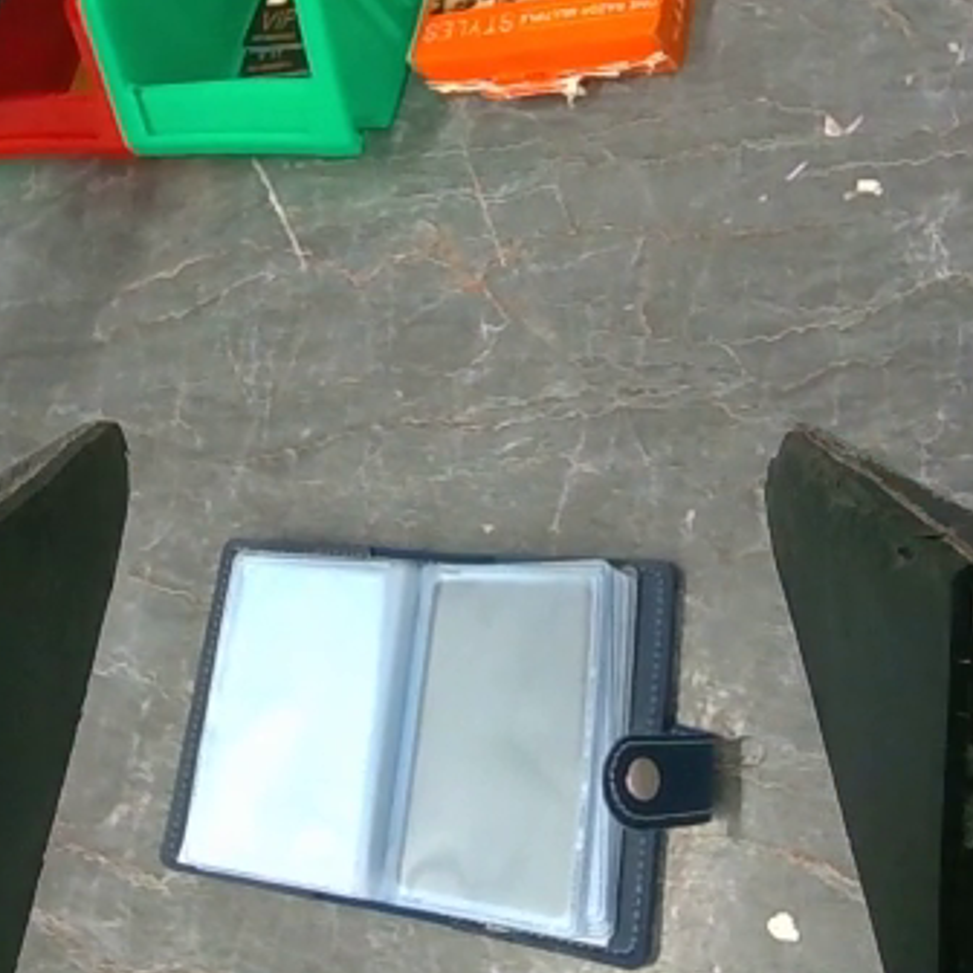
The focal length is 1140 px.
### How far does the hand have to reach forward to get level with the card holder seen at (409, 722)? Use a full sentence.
In the gripper's forward direction, the gap from the tips to the card holder seen at (409, 722) measures 1.5in.

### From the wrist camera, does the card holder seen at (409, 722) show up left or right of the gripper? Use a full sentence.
Relative to the end effector, the card holder seen at (409, 722) falls on the left.

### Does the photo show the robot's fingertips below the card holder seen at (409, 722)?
No.

